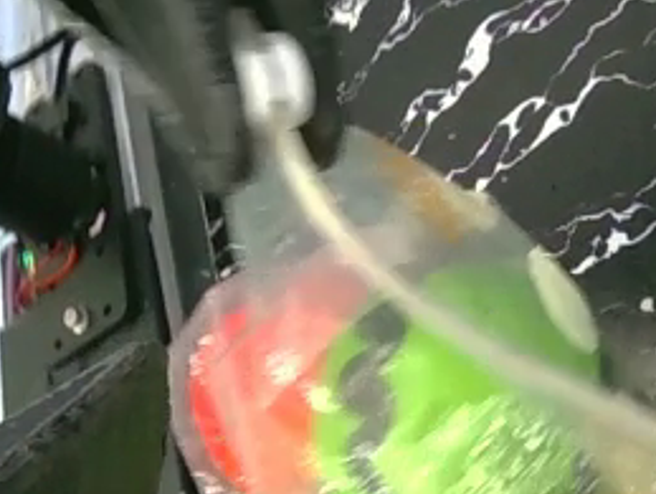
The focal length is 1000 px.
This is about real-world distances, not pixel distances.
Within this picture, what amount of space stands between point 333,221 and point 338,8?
39.9cm

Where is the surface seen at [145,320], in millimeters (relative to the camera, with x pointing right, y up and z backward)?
(-97, -39, -543)

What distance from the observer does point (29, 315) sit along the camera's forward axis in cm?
60.2

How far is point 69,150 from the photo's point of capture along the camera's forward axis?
1.930ft

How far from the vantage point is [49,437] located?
0.358ft

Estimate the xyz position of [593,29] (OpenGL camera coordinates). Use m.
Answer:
(0.118, 0.097, -0.431)

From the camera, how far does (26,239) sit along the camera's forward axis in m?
0.589

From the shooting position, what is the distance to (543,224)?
0.413m

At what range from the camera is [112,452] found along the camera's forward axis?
0.413 ft

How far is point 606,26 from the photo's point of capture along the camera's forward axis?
42.8 centimetres

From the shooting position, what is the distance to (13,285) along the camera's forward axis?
24.54 inches

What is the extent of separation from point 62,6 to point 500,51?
314mm

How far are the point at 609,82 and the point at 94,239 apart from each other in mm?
312

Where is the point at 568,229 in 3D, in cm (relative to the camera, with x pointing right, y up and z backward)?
(10.0, 0.7, -40.5)

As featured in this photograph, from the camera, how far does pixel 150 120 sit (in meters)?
0.611
